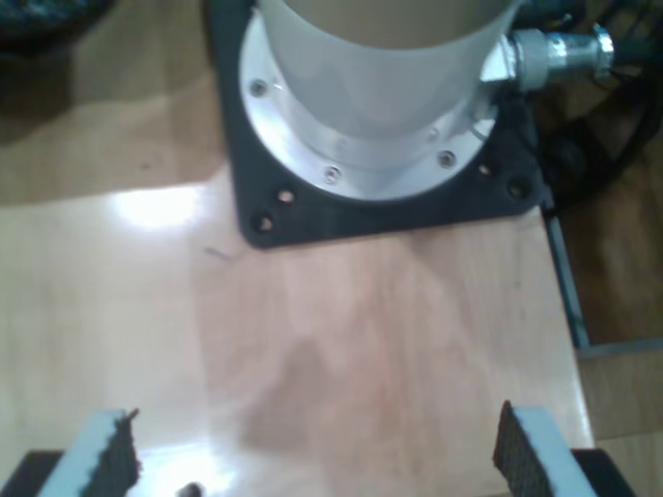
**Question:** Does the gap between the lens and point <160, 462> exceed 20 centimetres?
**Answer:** Yes

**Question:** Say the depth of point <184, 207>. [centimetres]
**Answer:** 30.3 centimetres

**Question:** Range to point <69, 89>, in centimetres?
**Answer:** 31.1 centimetres

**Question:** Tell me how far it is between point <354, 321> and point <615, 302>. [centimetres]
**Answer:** 97.9 centimetres

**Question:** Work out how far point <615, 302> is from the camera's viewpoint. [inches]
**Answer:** 44.9 inches

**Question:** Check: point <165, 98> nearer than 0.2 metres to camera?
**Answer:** No

